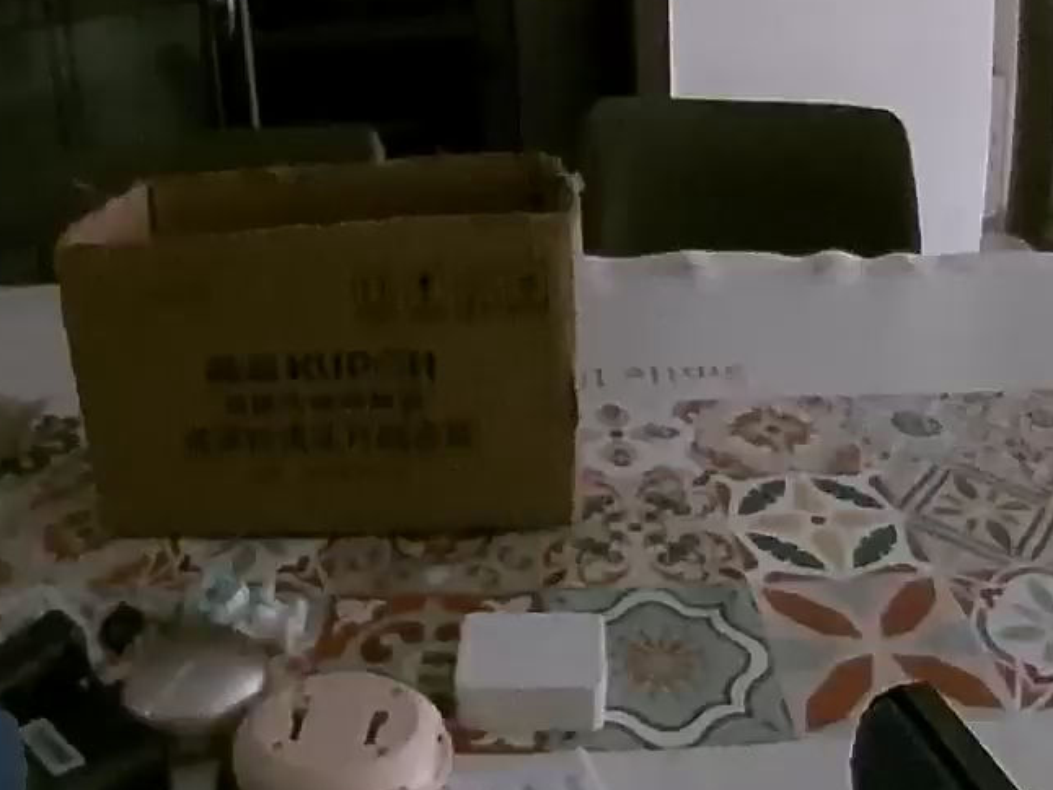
What's the actual width across the cardboard box @ (297, 347)?
About 221 mm.
What's the camera's distance to the white box @ (522, 670)?
It's roughly 347 mm from the lens.
